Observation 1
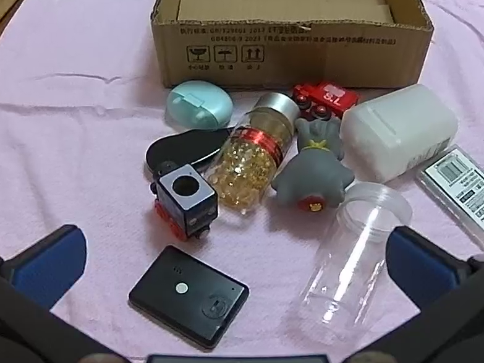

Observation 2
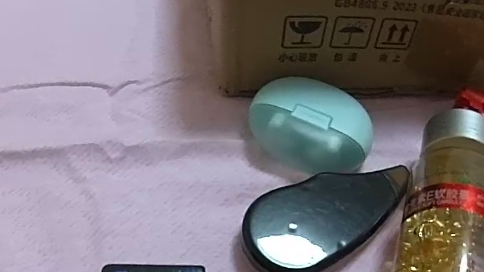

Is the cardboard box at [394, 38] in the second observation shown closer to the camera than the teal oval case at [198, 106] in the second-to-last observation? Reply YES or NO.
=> YES
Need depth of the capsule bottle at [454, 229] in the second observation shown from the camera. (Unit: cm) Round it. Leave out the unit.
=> 13
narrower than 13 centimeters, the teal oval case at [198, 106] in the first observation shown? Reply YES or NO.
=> YES
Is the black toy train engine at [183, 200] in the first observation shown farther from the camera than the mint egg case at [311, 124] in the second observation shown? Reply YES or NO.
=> YES
